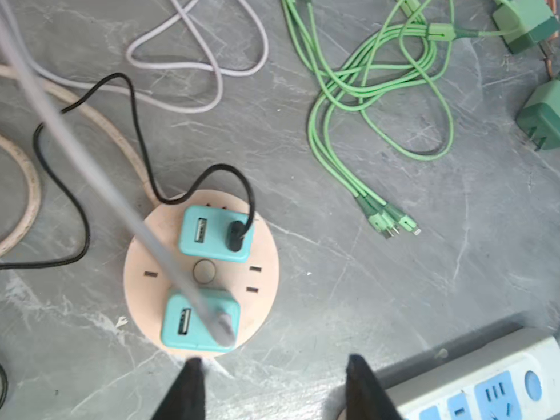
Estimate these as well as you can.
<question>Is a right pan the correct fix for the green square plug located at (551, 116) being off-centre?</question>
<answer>yes</answer>
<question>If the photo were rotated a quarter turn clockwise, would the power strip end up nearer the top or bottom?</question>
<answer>bottom</answer>
